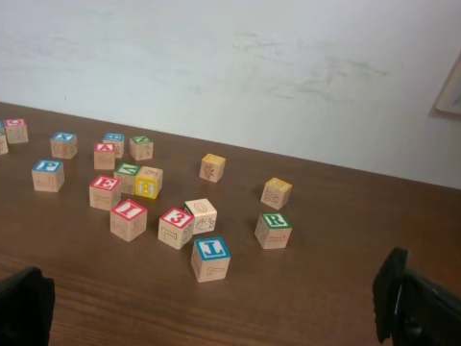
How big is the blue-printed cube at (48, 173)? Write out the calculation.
Real size: about 4.0 cm
Edge pixels: (48, 160), (48, 191)
Size in pixels = 191 - 160 = 31 px
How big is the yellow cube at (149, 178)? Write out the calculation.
Real size: about 4.1 cm
Edge pixels: (146, 196), (151, 167)
Size in pixels = sqrt((151 - 146)^2 + (196 - 167)^2) = 29 px
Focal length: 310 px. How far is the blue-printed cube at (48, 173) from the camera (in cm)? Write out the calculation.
Distance from the camera = focal length * real size / size in pixels = 310 * 4.0 / 31 = 40.0 cm
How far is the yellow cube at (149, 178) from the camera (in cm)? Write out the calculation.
Distance from the camera = focal length * real size / size in pixels = 310 * 4.1 / 29 = 43.8 cm
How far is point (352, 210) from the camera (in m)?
0.484
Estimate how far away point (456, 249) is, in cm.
43.1
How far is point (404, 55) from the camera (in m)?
0.509
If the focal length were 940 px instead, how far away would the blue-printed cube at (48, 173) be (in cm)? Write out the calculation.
Distance from the camera = focal length * real size / size in pixels = 940 * 4.0 / 31 = 121.3 cm
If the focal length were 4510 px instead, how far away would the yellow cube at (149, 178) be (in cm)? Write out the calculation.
Distance from the camera = focal length * real size / size in pixels = 4510 * 4.1 / 29 = 637.6 cm
